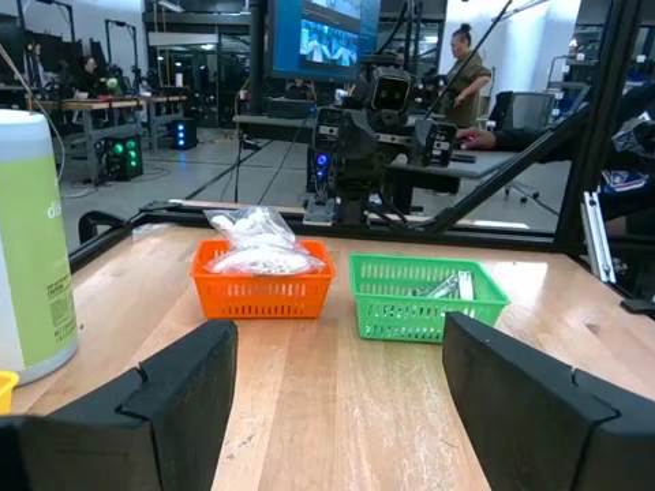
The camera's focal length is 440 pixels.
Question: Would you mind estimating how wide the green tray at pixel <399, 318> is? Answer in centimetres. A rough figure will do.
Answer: 14

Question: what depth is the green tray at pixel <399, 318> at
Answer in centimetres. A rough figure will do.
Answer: 44

